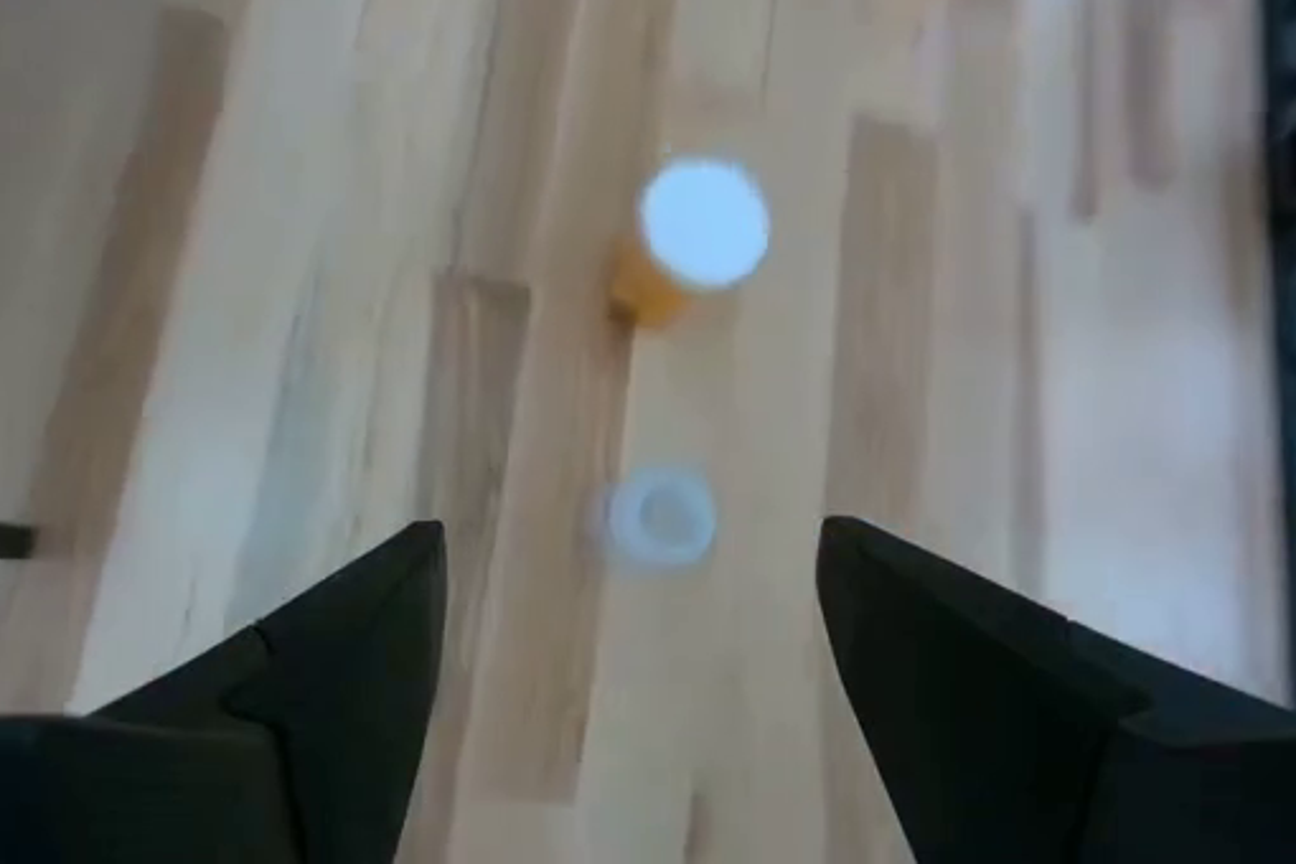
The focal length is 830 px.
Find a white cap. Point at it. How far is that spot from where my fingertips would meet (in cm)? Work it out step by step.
Where the fingertips would meet: pixel (633, 559), depth ≈ 11.0 cm
White cap: pixel (705, 214), depth ≈ 27.8 cm
Ahead = object depth - fingertip depth = 27.8 - 11.0 = 16.8 cm
Right of the fingertips ≈ 4.0 cm
Down from the fingertips ≈ -8.7 cm
Distance = √(ahead² + right² + down²) = √(16.8² + 4.0² + (-8.7)²) = 19.3 cm
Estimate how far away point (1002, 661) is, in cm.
6.8
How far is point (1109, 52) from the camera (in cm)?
41.7
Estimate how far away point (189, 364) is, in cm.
29.9
